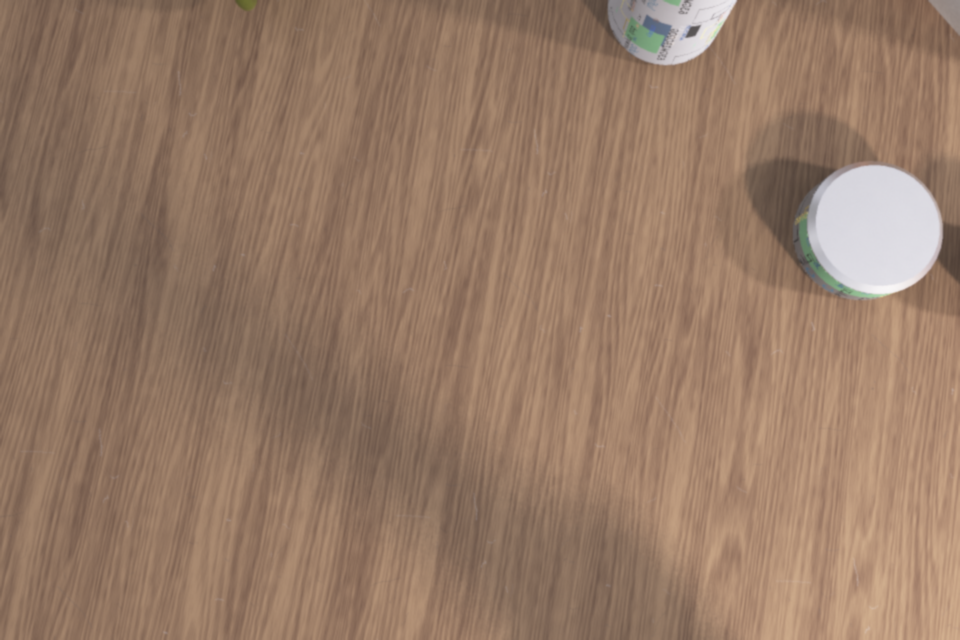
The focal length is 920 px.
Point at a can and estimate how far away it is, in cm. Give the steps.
Location: (867, 231)
Opposite edges: (801, 264), (933, 198)
Apparent size = sqrt((933 - 801)^2 + (264 - 198)^2) = 148 px
Physical size ≈ 8.9 cm
Distance from the camera = focal length * physical size / apparent size = 920 * 8.9 / 148 = 55.3 cm
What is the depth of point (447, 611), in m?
0.576
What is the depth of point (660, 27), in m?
0.566
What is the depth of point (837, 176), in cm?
57.8
